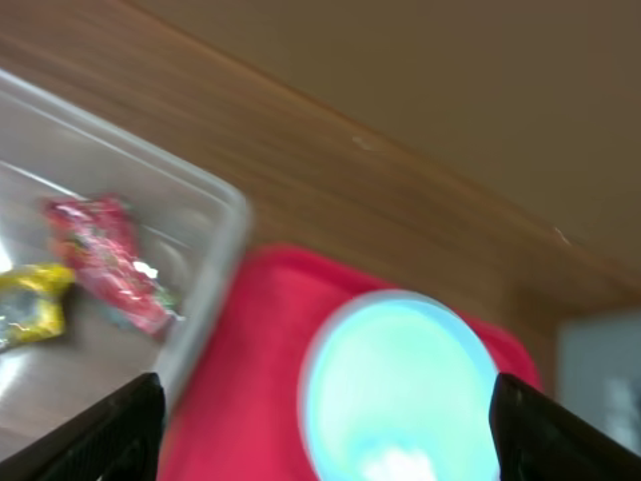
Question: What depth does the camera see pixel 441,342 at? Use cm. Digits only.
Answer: 38.6

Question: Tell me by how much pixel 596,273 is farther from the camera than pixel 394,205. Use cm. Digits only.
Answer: 6.6

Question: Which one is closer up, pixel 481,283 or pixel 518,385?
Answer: pixel 518,385

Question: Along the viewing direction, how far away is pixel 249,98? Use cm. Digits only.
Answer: 42.5

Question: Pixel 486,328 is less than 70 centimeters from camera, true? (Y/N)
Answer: Y

